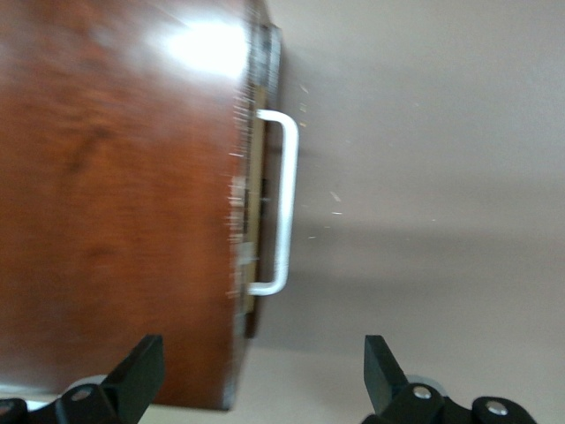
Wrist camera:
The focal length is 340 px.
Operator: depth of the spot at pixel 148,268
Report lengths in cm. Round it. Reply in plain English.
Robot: Maybe 26 cm.
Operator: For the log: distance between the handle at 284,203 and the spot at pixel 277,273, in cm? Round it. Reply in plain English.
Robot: Just about 7 cm.
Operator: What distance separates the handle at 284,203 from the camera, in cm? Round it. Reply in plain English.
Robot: The depth is 33 cm.
